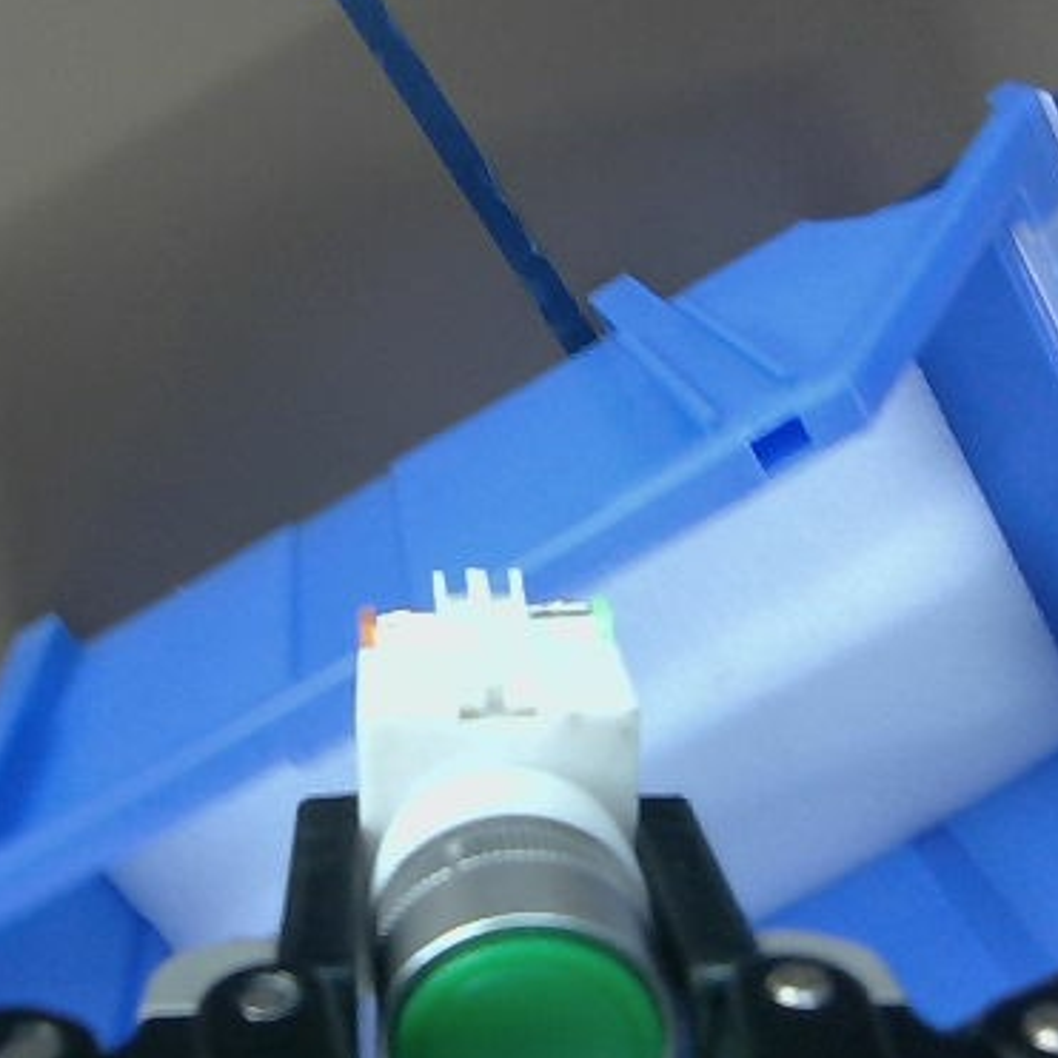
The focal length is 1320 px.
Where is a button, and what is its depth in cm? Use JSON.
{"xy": [506, 842], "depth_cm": 13.3}
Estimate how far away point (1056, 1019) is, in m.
0.104
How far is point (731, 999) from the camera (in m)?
0.114
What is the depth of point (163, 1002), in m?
0.115
